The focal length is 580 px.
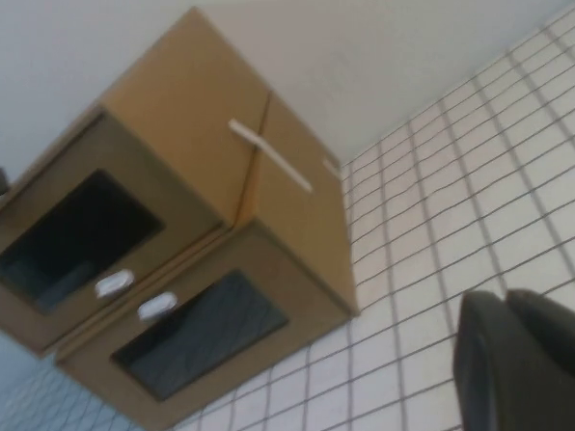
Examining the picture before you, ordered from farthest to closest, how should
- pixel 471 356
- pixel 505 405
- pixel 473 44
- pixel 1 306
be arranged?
pixel 473 44 > pixel 1 306 > pixel 471 356 > pixel 505 405

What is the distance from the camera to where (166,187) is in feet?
1.495

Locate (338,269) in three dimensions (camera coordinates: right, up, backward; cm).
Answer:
(4.8, -5.1, -55.1)

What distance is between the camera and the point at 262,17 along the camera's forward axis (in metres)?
0.706

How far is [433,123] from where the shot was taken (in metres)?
0.704

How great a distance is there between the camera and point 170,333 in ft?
1.778

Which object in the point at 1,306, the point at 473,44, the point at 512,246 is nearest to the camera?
the point at 512,246

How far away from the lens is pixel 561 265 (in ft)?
1.335

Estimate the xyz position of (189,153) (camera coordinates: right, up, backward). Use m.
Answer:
(-0.080, 0.051, -0.478)

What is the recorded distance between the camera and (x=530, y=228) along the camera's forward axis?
0.456 m

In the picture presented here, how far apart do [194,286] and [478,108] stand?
14.68 inches

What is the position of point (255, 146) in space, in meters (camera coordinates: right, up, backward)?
(-0.034, 0.073, -0.606)

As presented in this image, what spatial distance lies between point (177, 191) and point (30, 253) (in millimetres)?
152

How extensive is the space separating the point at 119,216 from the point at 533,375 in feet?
1.408

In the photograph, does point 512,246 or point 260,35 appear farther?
point 260,35

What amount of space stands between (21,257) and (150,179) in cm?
15.1

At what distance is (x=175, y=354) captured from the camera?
1.827 feet

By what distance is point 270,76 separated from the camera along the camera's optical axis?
29.35 inches

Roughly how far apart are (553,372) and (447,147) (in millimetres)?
580

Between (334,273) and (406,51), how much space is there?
1.081 ft

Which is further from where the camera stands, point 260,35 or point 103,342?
point 260,35

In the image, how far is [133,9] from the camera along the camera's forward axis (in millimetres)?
707
